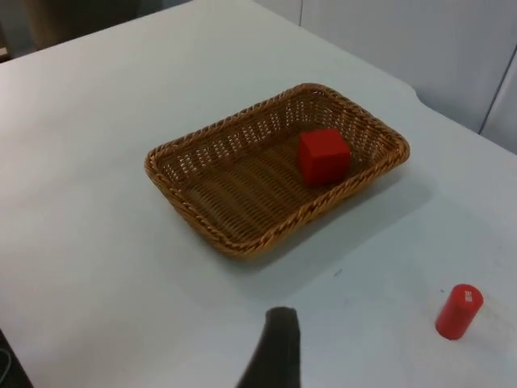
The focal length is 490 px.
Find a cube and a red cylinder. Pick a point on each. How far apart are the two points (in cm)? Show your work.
Cube: pixel (323, 156), depth ~ 60.2 cm
Red cylinder: pixel (460, 310), depth ~ 47.0 cm
Gap across the image ~ 19.5 cm
Depth gap = 60.2 - 47.0 = 13.2 cm
Straight-line distance = sqrt(gap across the image**2 + depth gap**2) = sqrt(19.5**2 + 13.2**2) = 23.5 cm
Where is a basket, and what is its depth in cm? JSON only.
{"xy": [203, 190], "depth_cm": 63.0}
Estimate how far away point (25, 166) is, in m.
0.664
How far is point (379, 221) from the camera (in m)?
0.620
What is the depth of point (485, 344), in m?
0.505
